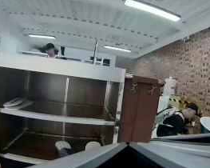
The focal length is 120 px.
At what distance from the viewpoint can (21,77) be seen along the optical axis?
2.980ft

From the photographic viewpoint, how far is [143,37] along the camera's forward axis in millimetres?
4121

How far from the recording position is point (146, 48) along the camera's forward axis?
4.908 metres

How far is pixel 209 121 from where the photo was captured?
1.262 m

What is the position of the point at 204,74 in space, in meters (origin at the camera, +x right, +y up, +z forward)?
(1.980, 0.197, 1.906)

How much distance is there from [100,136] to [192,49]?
8.974 ft

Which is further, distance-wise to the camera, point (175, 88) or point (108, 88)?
point (175, 88)

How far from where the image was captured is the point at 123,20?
3.355 metres

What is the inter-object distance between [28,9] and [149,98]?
14.517 ft

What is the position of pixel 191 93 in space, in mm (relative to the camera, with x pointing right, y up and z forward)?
(1882, -200, 2220)

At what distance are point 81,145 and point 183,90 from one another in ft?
8.527

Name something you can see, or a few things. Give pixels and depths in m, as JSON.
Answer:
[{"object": "slippers", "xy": [65, 146], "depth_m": 0.780}]

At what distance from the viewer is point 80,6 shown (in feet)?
9.796

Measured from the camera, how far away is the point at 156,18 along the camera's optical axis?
2.835 metres

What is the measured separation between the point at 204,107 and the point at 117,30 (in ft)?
11.666

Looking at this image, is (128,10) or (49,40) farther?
(49,40)

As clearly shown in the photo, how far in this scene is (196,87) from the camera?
208.9cm

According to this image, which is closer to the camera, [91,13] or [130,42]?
[91,13]
